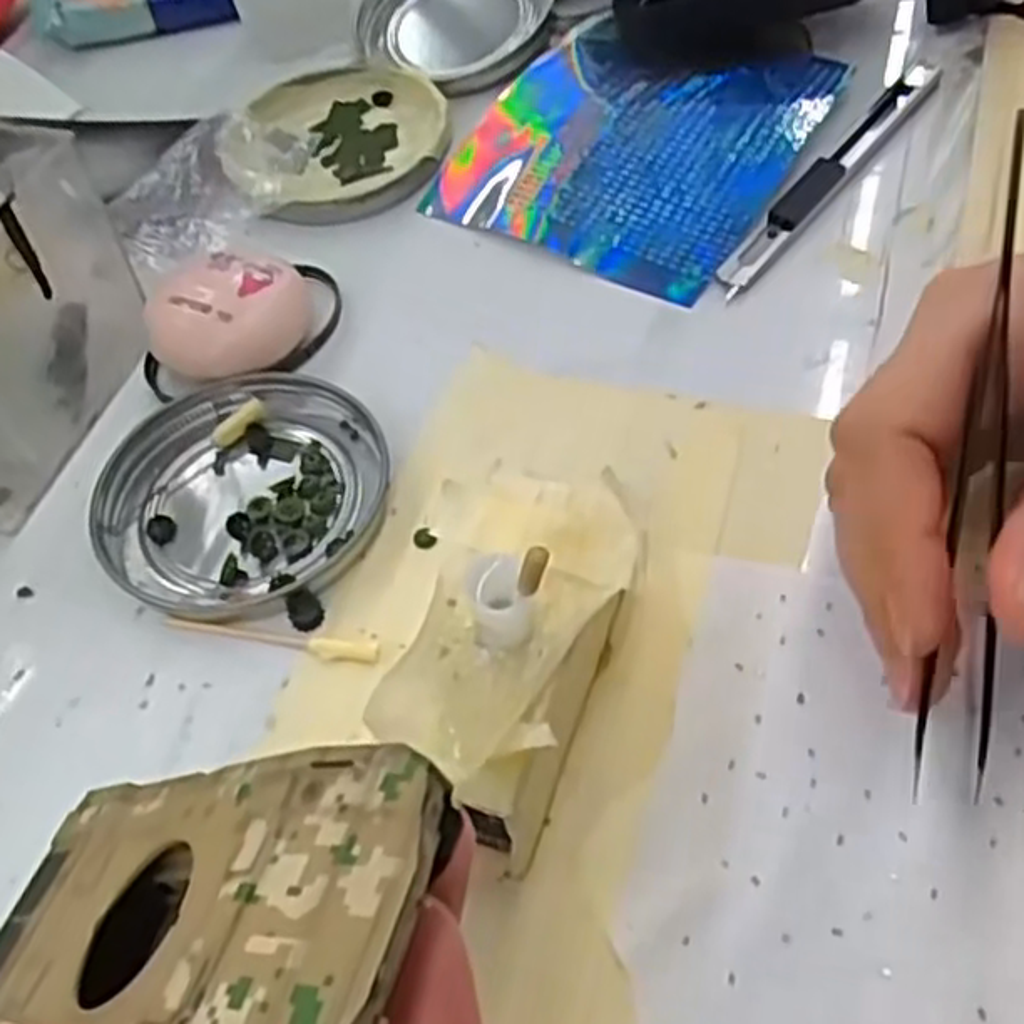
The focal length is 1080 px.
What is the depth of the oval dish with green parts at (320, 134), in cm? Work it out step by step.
Edges: (221, 166), (449, 119)
Physical size across the view ≈ 8.4 cm
Apparent size = √((449 - 221)² + (166 - 119)²) = 233 px
Distance = focal length · physical size / apparent size = 1080 · 8.4 / 233 = 38.9 cm
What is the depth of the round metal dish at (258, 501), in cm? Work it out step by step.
Edges: (90, 498), (387, 498)
Physical size across the view ≈ 8.2 cm
Apparent size = 387 - 90 = 297 px
Distance = focal length · physical size / apparent size = 1080 · 8.2 / 297 = 29.8 cm
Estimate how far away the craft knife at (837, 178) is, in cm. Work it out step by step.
Edges: (930, 66), (723, 290)
Physical size across the view ≈ 9.9 cm
Apparent size = √((930 - 723)² + (290 - 66)²) = 305 px
Distance = focal length · physical size / apparent size = 1080 · 9.9 / 305 = 35.1 cm
